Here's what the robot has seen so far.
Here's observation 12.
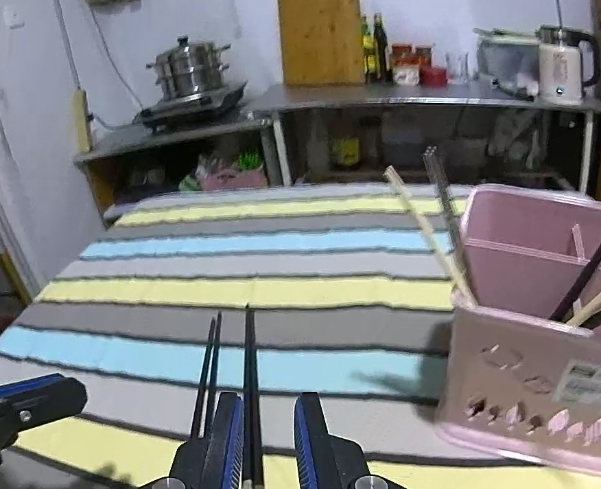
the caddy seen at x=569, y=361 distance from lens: 18 centimeters
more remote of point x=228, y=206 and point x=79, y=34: point x=79, y=34
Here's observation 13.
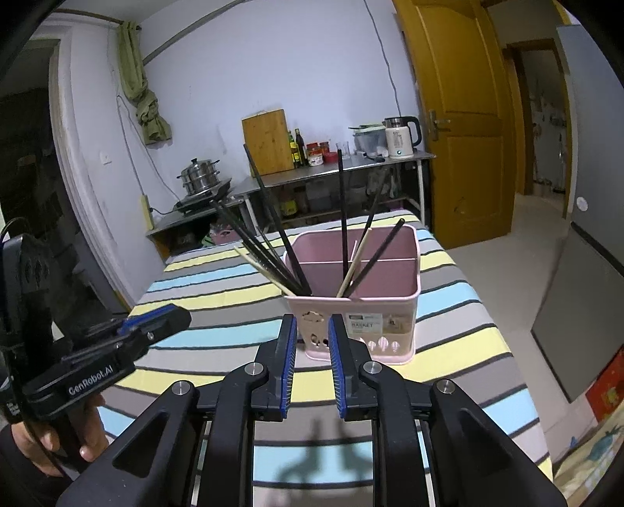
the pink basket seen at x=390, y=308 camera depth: 22 centimeters
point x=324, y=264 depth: 27 centimeters
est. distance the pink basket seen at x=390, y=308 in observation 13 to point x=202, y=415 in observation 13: 19 centimeters
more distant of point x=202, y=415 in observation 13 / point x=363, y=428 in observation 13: point x=363, y=428 in observation 13
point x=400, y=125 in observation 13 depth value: 108 centimeters
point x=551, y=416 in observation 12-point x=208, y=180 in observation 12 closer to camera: point x=551, y=416 in observation 12
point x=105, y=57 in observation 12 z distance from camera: 150 centimeters
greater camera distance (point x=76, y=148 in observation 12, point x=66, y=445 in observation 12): point x=76, y=148 in observation 12
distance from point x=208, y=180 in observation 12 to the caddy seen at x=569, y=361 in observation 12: 131 centimeters
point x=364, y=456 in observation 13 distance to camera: 18 centimeters
